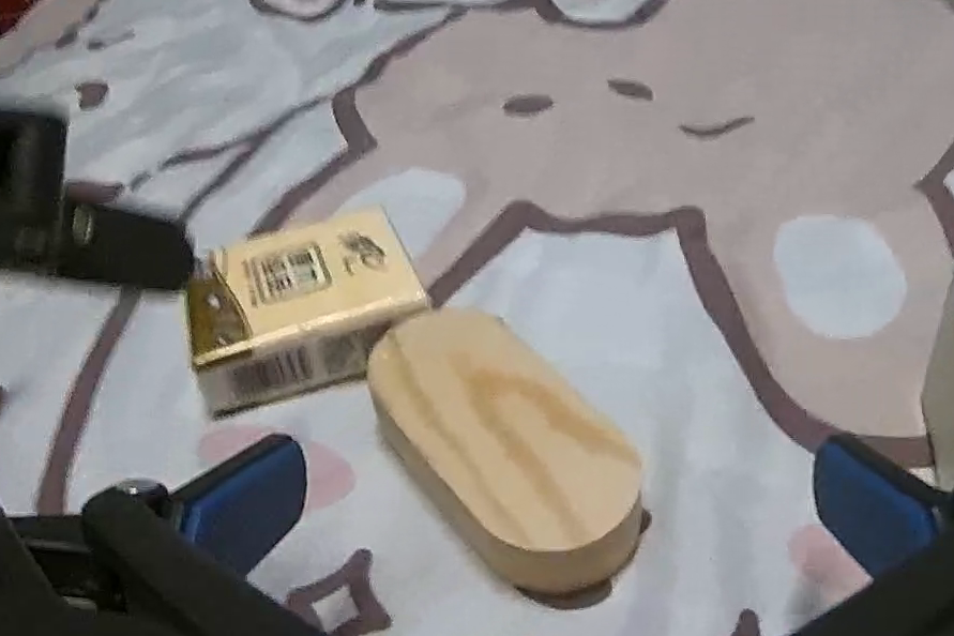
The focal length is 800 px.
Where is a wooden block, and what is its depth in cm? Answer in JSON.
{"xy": [540, 484], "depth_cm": 18.3}
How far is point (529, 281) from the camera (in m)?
0.266
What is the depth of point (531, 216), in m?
0.294
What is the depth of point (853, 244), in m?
0.273
